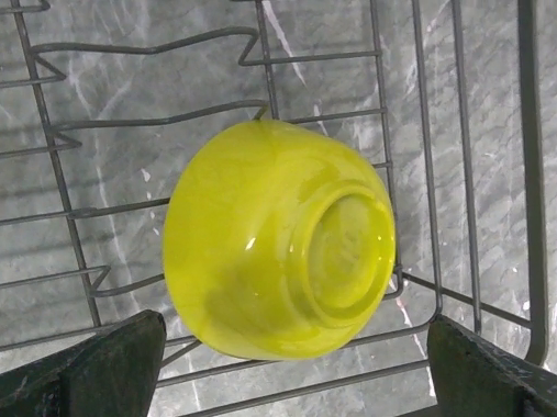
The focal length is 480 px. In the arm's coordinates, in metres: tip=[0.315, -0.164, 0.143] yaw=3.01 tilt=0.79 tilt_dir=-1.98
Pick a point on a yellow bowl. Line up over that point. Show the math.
Yellow bowl: at (280, 240)
Going straight down, the gripper lands at: (275, 302)
Gap right in the picture ≈ 0.002 m
Gap up in the picture ≈ 0.023 m
Picture right, in the arm's axes = (cos(yaw), sin(yaw)) = (cos(3.01), sin(3.01)) = (-0.991, 0.131)
Picture up, in the arm's axes = (-sin(yaw), cos(yaw)) = (-0.131, -0.991)
Move = gap right × picture right + gap up × picture up = 0.002 × (-0.991, 0.131) + 0.023 × (-0.131, -0.991) = (-0.005, -0.023) m
Goal = tip + move = (0.315, -0.164) + (-0.005, -0.023) = (0.310, -0.187) m
Length of the move = √((-0.005)² + (-0.023)²) = 0.024 m
Lined up already (within 0.02 m)? 0.024 ≥ 0.02, so no
